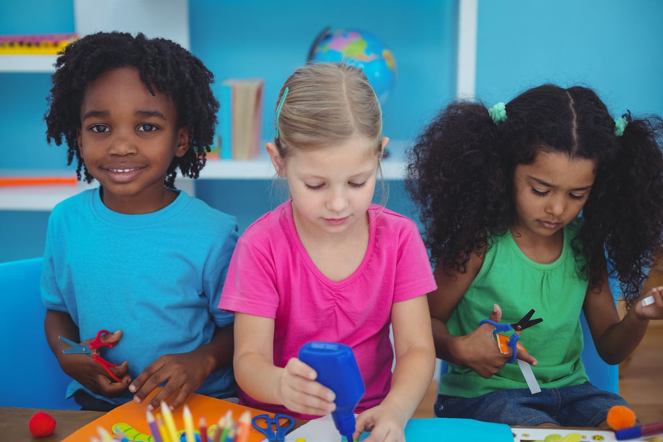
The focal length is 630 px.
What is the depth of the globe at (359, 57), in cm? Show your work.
Edge pixels: (314, 39), (394, 82)
True size ≈ 26.8 cm
Size in the image = √((394 - 314)² + (82 - 39)²) = 91 px
Distance from the camera = focal length · true size / size in the image = 630 · 26.8 / 91 = 185.5 cm
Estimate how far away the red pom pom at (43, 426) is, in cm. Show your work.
Edge pixels: (28, 424), (56, 424)
True size ≈ 3.3 cm
Size in the image = 56 - 28 = 28 px
Distance from the camera = focal length · true size / size in the image = 630 · 3.3 / 28 = 74.2 cm
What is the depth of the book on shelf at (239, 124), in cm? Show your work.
Edge pixels: (242, 79), (242, 160)
True size ≈ 23.3 cm
Size in the image = 160 - 79 = 81 px
Distance from the camera = focal length · true size / size in the image = 630 · 23.3 / 81 = 181.2 cm
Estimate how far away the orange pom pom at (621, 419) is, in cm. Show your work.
Edge pixels: (606, 418), (636, 418)
True size ≈ 3.5 cm
Size in the image = 636 - 606 = 30 px
Distance from the camera = focal length · true size / size in the image = 630 · 3.5 / 30 = 73.5 cm
